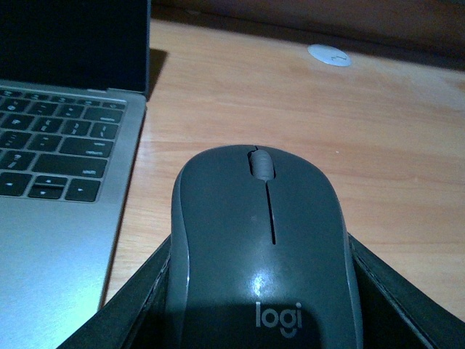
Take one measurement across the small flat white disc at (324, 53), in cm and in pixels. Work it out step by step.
Real span ≈ 7.0 cm
Opposite edges: (307, 48), (350, 62)
Apparent span = √((350 - 307)² + (62 - 48)²) = 45 px
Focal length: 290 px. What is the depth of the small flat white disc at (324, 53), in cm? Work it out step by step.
Distance = focal length · real span / apparent span = 290 · 7.0 / 45 = 45.1 cm
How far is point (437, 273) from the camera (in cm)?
19.2
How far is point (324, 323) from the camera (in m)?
0.069
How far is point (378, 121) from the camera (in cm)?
33.0
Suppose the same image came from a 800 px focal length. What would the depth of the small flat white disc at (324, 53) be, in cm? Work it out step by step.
Distance = focal length · real span / apparent span = 800 · 7.0 / 45 = 124.4 cm
